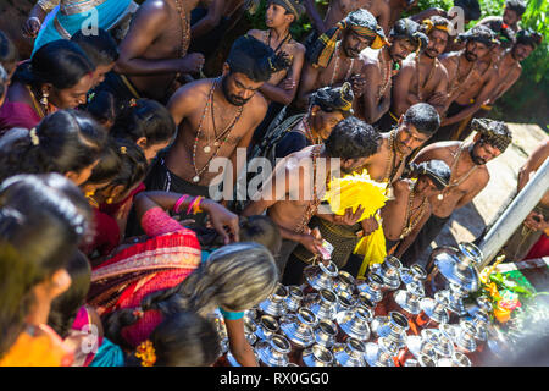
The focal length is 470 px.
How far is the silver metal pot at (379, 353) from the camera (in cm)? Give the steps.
Endpoints: (364, 352), (398, 352)
True size ≈ 16.5 cm
Apparent size = 398 - 364 = 34 px
Depth = focal length * true size / apparent size = 470 * 16.5 / 34 = 228.1 cm
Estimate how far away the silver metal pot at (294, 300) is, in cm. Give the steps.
Endpoints: (294, 285), (294, 311)
True size ≈ 13.4 cm
Apparent size = 311 - 285 = 26 px
Depth = focal length * true size / apparent size = 470 * 13.4 / 26 = 242.2 cm
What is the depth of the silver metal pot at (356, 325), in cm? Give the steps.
Endpoints: (336, 318), (372, 318)
True size ≈ 18.6 cm
Apparent size = 372 - 336 = 36 px
Depth = focal length * true size / apparent size = 470 * 18.6 / 36 = 242.8 cm
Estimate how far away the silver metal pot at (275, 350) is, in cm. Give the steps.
Endpoints: (254, 349), (291, 349)
True size ≈ 16.2 cm
Apparent size = 291 - 254 = 37 px
Depth = focal length * true size / apparent size = 470 * 16.2 / 37 = 205.8 cm
